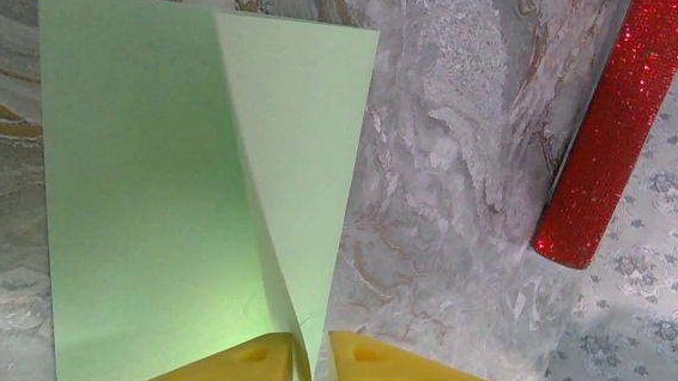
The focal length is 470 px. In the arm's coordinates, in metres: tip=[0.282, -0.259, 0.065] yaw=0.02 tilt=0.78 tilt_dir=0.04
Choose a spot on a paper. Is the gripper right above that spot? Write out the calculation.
Paper: pixel (203, 127)
Where the gripper would land: (179, 259)
Gap right in the picture ≈ 0.011 m
Gap up in the picture ≈ 0.034 m
Picture right, in the arm's axes = (cos(yaw), sin(yaw)) = (cos(0.02), sin(0.02)) = (1.000, 0.020)
Picture up, in the arm's axes = (-sin(yaw), cos(yaw)) = (-0.020, 1.000)
Move = gap right × picture right + gap up × picture up = 0.011 × (1.000, 0.020) + 0.034 × (-0.020, 1.000) = (0.010, 0.034) m
New position = tip + move = (0.282, -0.259) + (0.010, 0.034) = (0.292, -0.225) m
Length of the move = √(0.010² + 0.034²) = 0.035 m
Lined up (within 0.02 m)? 0.035 ≥ 0.02, so no
